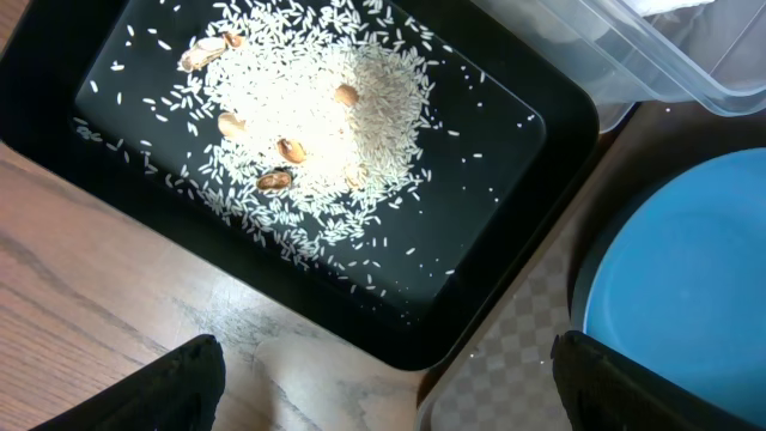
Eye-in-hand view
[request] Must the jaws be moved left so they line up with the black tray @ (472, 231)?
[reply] No
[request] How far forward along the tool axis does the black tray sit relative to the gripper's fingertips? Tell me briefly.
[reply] Close to 15.4 centimetres.
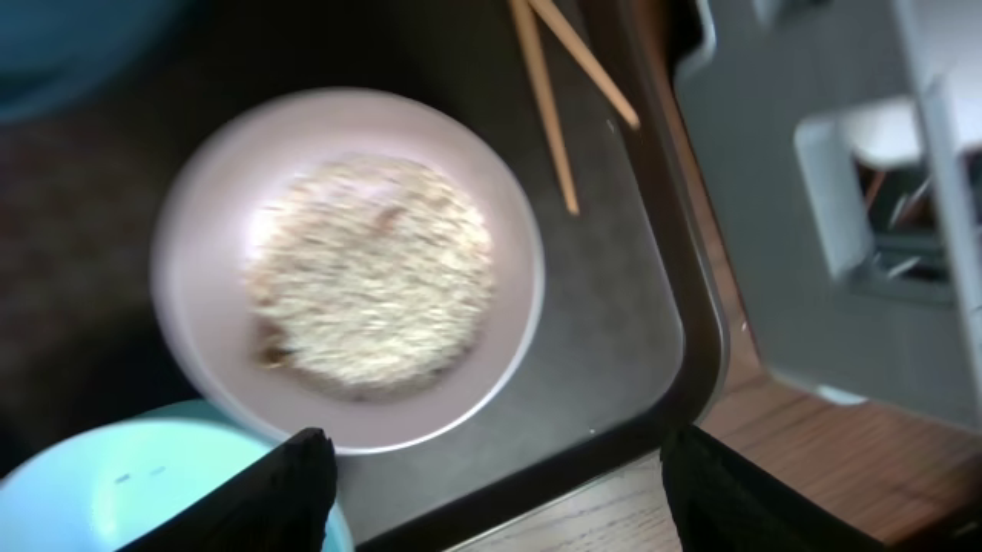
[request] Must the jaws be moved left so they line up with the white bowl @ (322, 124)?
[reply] Yes
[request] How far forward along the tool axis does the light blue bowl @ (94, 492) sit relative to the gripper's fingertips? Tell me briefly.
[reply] Close to 6.8 centimetres.
